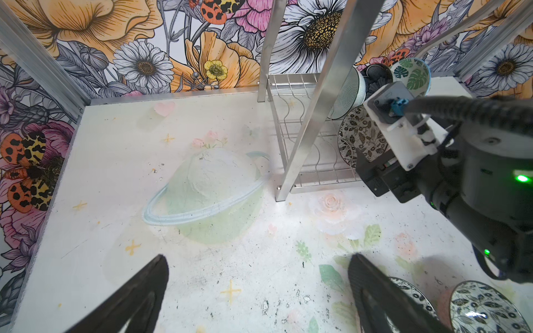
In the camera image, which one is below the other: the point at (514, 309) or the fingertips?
The point at (514, 309)
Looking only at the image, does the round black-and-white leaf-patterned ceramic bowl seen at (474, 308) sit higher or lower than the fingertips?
Lower
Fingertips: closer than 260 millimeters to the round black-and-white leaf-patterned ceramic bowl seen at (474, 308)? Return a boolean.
False
